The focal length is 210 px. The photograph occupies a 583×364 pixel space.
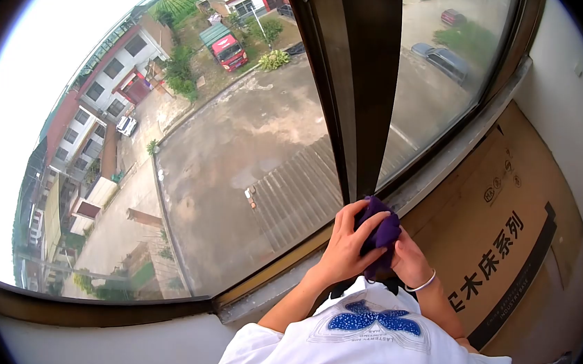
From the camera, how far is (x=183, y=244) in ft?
20.927

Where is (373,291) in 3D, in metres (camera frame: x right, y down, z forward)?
(0.185, 0.246, 0.413)

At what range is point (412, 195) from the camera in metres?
0.753

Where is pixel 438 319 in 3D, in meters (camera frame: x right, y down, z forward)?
(0.276, 0.255, 0.267)

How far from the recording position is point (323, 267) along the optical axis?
1.115 ft

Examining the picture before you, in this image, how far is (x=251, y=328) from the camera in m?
0.330

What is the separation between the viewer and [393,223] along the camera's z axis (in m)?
0.314

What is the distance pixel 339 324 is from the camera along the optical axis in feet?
0.870

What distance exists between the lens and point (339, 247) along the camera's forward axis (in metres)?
0.336

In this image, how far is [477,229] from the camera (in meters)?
1.118

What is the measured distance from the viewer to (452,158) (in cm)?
75.6

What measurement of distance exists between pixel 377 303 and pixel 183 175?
26.083ft

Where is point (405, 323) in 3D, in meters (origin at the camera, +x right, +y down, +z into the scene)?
(0.175, 0.213, 0.239)
